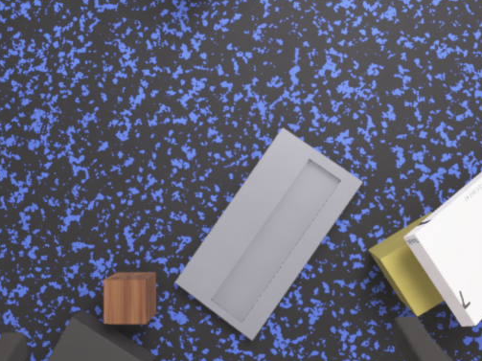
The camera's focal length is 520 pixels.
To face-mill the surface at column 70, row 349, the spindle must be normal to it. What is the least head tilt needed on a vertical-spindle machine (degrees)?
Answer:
0°.
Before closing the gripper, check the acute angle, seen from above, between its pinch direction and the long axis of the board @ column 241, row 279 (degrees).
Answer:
52°.
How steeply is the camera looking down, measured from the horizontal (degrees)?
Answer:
86°.
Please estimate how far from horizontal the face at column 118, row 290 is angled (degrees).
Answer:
0°.
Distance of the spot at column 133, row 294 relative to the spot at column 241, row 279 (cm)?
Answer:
8.0 cm.
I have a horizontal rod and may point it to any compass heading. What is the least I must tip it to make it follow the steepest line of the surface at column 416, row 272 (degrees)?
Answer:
0°.
